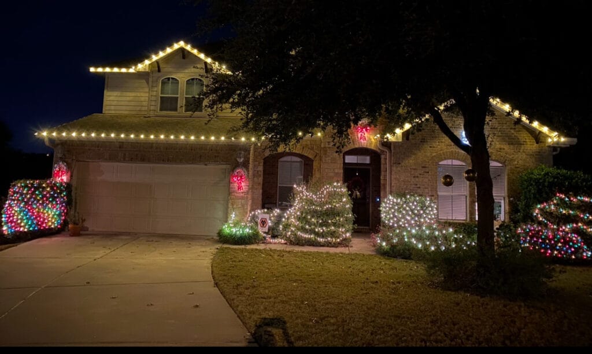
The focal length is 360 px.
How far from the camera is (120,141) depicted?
1088 cm

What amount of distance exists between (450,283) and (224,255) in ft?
15.6

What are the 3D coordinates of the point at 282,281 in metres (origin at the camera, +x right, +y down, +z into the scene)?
(-0.23, 1.78, 6.13)

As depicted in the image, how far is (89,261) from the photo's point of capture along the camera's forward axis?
7.28m

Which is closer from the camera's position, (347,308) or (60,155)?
(347,308)

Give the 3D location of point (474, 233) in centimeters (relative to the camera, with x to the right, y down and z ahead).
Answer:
(474, 150, 953)

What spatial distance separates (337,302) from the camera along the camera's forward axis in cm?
504

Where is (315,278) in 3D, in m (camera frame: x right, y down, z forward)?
(0.35, 1.81, 6.40)

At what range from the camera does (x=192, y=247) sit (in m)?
9.16

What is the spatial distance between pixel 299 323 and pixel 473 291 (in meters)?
3.09

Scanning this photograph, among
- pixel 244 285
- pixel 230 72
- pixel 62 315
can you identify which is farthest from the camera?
pixel 230 72

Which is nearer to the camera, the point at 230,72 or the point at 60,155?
the point at 230,72

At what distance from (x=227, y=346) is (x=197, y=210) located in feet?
25.4

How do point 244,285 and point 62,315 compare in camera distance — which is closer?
point 62,315

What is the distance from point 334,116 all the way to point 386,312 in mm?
3291

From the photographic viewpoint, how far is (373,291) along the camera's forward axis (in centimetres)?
567

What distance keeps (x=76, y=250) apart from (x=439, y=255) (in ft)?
25.5

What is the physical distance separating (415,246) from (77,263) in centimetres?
729

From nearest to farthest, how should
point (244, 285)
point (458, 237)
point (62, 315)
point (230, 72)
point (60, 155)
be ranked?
point (62, 315) → point (244, 285) → point (230, 72) → point (458, 237) → point (60, 155)

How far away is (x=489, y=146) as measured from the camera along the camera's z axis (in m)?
9.66

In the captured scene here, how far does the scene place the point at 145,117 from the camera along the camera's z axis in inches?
488

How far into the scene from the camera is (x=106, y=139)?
35.1 feet

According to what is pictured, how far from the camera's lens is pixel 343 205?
9930 millimetres
